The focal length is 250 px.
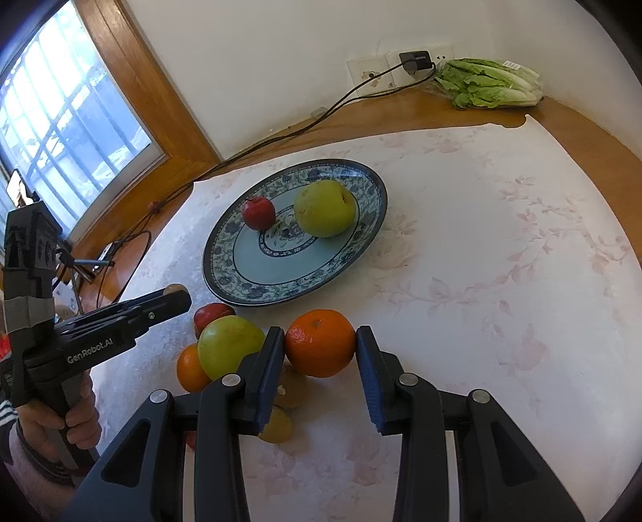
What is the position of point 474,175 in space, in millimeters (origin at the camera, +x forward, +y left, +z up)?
(183, -142, 87)

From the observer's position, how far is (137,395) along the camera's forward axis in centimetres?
17.1

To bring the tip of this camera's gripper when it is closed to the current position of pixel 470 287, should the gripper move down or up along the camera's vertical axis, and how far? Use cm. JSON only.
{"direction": "up", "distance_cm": 2.6}

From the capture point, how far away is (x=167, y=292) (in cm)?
17.4

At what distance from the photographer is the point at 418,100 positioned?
1.134 ft

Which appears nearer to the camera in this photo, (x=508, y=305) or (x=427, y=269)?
(x=508, y=305)

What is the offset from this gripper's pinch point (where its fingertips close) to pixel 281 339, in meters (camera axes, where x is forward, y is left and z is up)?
(-0.020, 0.019, 0.005)

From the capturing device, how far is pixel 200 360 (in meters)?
0.12

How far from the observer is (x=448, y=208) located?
0.17 m

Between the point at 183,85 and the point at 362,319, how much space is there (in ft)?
1.76

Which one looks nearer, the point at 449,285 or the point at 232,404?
the point at 232,404

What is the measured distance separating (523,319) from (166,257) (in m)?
0.39

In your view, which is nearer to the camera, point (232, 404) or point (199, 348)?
point (232, 404)

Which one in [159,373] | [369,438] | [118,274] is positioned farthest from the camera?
[118,274]

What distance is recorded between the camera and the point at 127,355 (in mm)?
209

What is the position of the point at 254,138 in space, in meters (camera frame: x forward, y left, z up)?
(0.470, 0.144, 0.287)

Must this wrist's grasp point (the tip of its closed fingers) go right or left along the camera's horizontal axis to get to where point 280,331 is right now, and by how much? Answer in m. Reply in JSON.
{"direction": "left", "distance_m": 0.020}

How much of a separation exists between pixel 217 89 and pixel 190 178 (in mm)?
212

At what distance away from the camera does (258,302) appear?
0.533 feet

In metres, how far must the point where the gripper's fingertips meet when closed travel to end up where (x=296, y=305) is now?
0.05

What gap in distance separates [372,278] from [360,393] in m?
0.08

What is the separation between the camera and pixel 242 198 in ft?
0.86

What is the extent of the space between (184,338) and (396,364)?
0.19m

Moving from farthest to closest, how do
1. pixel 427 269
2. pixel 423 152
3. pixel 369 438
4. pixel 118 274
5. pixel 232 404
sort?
pixel 118 274
pixel 423 152
pixel 427 269
pixel 369 438
pixel 232 404

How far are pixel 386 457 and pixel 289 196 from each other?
0.24 meters

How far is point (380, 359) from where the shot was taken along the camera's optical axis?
0.290ft

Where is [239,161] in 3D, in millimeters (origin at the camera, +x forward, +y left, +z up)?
(434, 159, 214)
